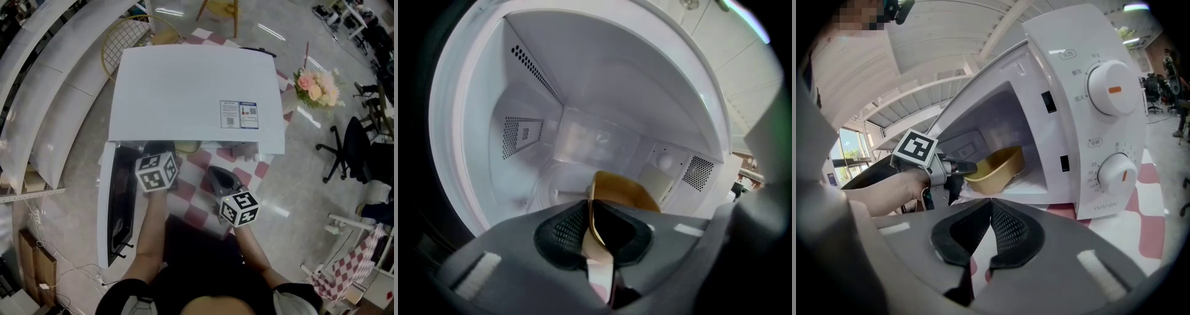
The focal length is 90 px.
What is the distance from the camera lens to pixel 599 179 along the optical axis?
184 millimetres

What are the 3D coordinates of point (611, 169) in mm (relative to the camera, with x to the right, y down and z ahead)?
(69, 50, 335)

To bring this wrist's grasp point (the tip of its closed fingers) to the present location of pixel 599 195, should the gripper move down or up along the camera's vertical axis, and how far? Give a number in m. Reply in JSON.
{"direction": "down", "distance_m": 0.024}

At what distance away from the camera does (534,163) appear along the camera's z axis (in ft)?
0.621

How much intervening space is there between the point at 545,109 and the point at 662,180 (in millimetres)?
299

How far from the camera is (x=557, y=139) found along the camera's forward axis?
0.274 metres

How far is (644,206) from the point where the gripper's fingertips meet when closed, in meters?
0.108

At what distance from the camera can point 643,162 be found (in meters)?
0.263

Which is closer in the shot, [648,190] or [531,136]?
[531,136]

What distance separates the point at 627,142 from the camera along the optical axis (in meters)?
0.307

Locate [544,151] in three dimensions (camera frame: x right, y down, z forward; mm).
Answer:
(-131, -12, 237)

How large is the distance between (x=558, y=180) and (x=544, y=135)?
4.79 inches

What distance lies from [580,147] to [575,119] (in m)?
0.093

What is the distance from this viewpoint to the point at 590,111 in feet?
0.800

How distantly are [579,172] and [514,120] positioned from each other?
7.89 inches

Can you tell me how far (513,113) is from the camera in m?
0.079

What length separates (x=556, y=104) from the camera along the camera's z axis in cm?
18.6

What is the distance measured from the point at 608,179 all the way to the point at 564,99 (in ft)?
0.655

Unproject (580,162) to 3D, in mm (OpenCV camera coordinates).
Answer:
(-43, 21, 311)

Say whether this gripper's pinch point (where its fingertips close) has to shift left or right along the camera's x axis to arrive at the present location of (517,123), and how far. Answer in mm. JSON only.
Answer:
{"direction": "left", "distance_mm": 108}

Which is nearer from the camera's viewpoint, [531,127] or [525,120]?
[525,120]

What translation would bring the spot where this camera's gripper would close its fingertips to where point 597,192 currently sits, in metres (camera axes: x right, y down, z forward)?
(0.002, 0.020, 0.066)

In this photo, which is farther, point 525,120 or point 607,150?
point 607,150

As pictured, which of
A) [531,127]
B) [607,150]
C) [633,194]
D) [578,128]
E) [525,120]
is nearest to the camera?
[525,120]

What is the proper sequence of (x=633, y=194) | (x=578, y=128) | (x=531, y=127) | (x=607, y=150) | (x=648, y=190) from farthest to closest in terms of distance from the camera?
(x=607, y=150)
(x=578, y=128)
(x=648, y=190)
(x=633, y=194)
(x=531, y=127)

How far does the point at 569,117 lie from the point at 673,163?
0.297 m

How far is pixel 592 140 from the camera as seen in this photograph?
29.6 centimetres
